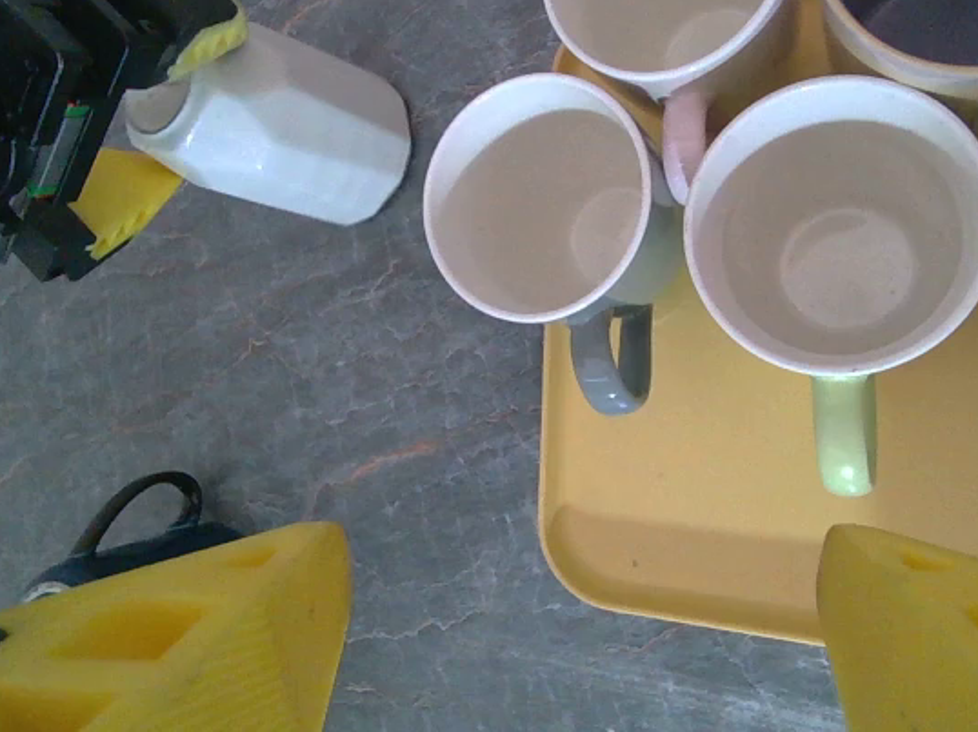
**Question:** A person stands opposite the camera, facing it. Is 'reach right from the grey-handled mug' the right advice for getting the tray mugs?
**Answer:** no

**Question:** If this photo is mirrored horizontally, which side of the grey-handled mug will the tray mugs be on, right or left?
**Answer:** left

